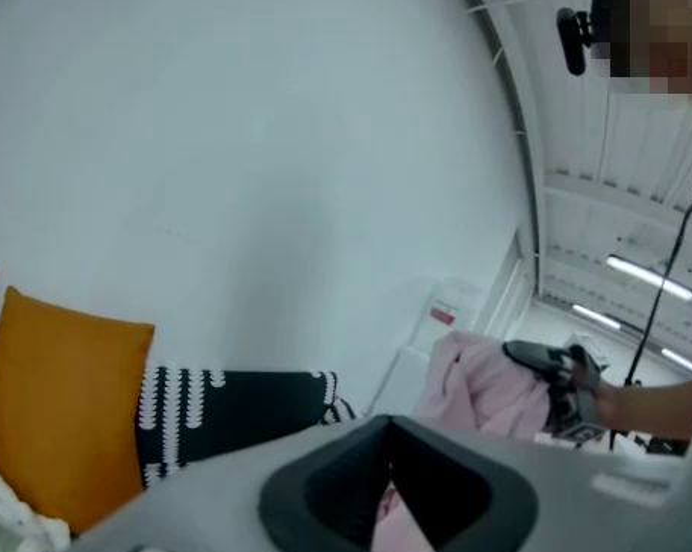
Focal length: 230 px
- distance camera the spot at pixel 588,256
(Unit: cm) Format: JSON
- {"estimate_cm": 254.4}
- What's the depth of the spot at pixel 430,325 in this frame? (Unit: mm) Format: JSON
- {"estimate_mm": 1305}
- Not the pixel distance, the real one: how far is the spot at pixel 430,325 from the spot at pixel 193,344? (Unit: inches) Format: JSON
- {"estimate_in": 47.4}
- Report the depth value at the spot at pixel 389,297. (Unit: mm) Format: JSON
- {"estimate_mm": 1170}
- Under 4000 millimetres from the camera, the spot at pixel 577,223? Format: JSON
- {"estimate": true}
